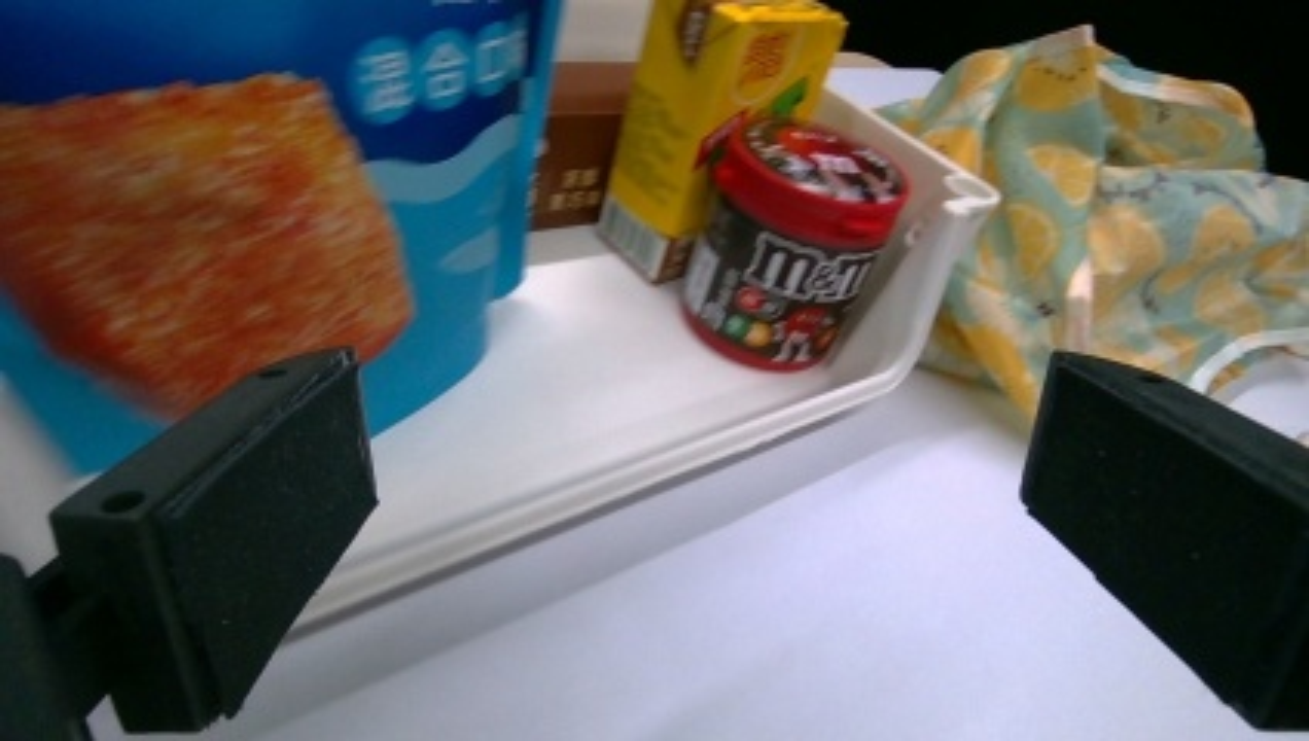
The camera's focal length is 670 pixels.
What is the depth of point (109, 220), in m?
0.116
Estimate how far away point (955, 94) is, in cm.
29.4
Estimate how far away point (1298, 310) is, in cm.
33.2
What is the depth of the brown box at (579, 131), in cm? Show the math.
Real span ≈ 7.5 cm
Opposite edges: (557, 225), (596, 63)
Apparent span = √((596 - 557)² + (225 - 63)²) = 167 px
Distance = focal length × real span / apparent span = 670 × 7.5 / 167 = 30.1 cm
